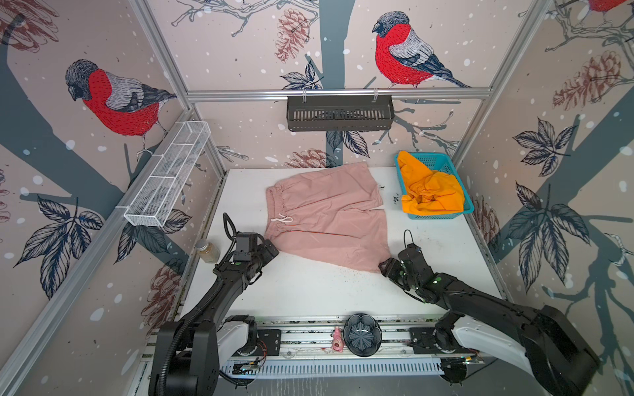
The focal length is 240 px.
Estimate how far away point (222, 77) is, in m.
0.904
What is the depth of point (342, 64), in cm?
89.6
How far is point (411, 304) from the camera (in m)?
0.822
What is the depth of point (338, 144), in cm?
116.7
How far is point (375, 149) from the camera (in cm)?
119.3
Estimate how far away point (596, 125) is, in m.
0.575
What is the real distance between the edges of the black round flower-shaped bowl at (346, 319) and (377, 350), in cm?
11.8
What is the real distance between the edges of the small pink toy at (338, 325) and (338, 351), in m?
0.068
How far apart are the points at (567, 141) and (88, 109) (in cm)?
123.7
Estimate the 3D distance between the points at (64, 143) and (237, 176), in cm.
70.7
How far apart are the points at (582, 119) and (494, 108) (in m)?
0.388
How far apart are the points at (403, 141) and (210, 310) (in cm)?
101.8
